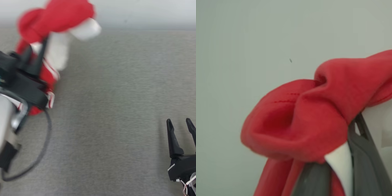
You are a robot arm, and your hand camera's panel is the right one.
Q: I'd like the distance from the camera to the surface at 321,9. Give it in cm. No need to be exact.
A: 43 cm.
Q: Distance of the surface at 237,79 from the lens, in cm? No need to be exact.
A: 43 cm.
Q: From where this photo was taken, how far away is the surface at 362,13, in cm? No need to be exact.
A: 44 cm.
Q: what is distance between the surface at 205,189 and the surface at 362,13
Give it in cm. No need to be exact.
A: 55 cm.
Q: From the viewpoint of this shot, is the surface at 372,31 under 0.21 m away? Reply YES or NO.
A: NO.
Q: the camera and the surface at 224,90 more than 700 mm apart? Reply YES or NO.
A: NO.
